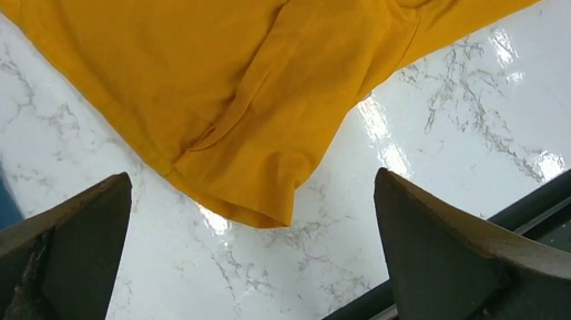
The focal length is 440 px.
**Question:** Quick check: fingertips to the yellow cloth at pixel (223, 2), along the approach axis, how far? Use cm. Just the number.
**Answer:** 15.0

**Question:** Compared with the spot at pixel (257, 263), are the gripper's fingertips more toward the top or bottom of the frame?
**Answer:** top

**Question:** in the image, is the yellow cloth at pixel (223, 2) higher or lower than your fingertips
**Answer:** higher

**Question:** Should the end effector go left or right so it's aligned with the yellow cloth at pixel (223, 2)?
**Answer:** left

